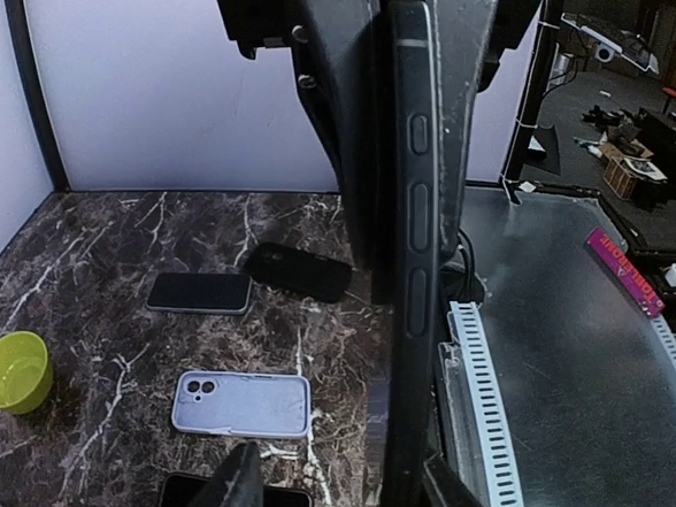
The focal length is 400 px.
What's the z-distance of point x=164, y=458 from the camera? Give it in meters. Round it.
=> 0.35 meters.
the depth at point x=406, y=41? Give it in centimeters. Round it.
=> 6 centimeters.
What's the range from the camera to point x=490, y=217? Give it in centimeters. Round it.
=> 70 centimeters.
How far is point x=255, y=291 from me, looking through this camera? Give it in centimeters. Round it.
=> 54 centimeters.
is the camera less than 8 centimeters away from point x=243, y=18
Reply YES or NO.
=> NO.
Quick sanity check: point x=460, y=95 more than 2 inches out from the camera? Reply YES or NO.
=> YES.
